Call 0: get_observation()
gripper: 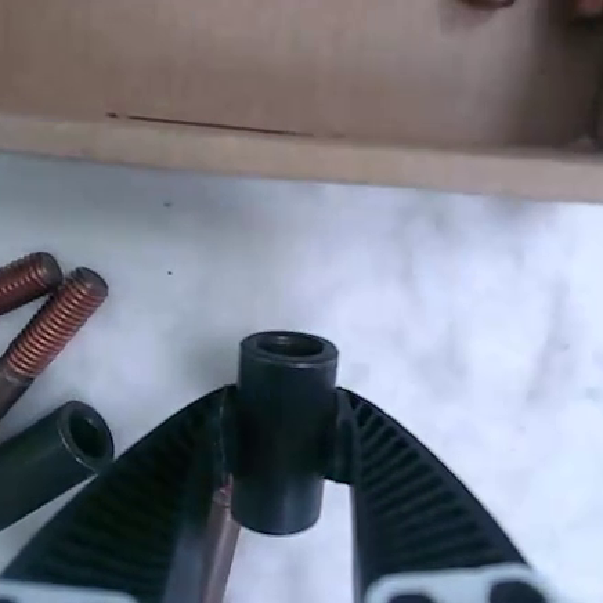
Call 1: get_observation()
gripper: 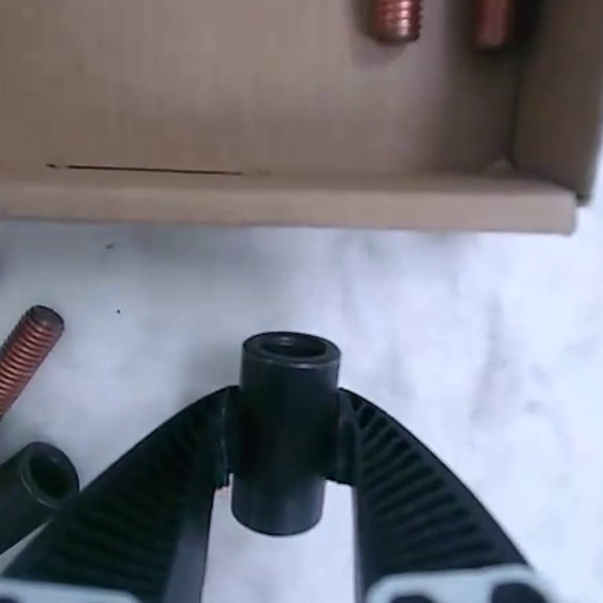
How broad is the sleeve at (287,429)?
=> 18mm
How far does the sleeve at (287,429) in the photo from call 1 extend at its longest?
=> 41mm
